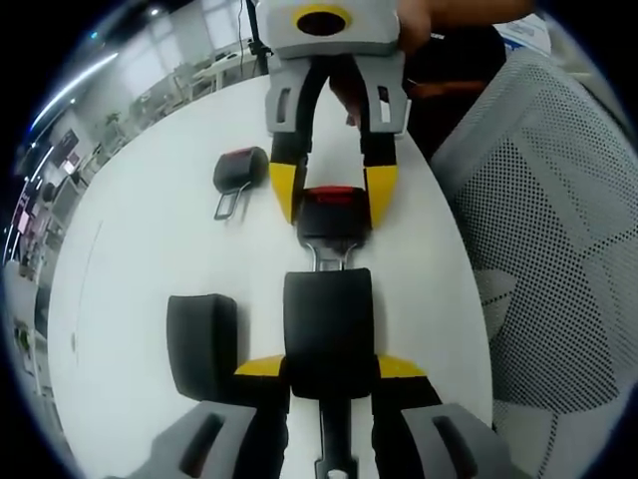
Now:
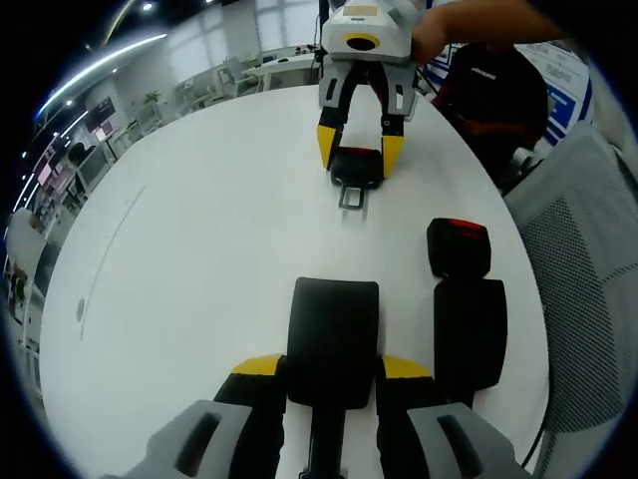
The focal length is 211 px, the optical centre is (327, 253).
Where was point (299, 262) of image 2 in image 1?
[187, 273]
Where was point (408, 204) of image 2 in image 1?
hidden
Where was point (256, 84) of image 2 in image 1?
[210, 84]
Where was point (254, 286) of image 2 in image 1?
[161, 298]
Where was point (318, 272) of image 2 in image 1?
[199, 280]
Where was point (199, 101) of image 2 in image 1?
[159, 110]
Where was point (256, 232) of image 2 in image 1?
[163, 250]
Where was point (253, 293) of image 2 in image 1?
[161, 304]
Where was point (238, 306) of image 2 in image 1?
[153, 316]
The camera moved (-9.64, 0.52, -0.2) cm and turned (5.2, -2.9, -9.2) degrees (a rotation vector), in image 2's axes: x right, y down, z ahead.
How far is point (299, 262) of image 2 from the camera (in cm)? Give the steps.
In image 1: (187, 273)
Lens distortion: too large to triangulate
Estimated depth ≈ 16.4 cm
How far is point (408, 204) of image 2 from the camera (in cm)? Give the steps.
In image 1: hidden, so can't triangulate
Estimated depth ≈ 19.3 cm
